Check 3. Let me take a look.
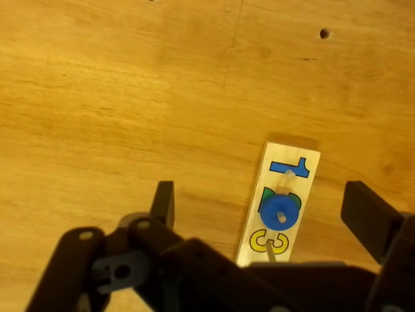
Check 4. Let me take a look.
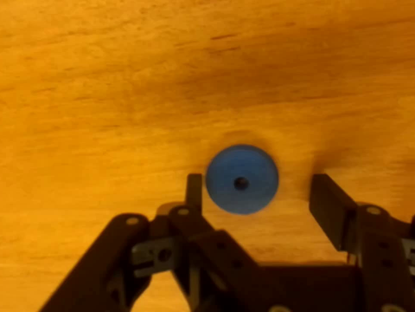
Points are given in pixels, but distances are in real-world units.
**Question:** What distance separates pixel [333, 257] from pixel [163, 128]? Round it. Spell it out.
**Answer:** Twelve centimetres

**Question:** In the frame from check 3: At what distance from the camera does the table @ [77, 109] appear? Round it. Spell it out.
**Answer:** Thirty-one centimetres

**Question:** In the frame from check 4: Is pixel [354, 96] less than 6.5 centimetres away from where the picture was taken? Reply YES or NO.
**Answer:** NO

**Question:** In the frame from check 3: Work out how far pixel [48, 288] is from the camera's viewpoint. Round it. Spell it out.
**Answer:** Eight centimetres

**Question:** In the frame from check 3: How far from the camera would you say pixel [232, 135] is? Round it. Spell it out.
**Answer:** Thirty-one centimetres

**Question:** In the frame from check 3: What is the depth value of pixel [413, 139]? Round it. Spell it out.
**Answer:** Thirty-one centimetres

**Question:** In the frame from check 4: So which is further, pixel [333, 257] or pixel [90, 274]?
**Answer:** Pixel [333, 257]

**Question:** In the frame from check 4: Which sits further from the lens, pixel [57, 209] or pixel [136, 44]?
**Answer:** Pixel [57, 209]

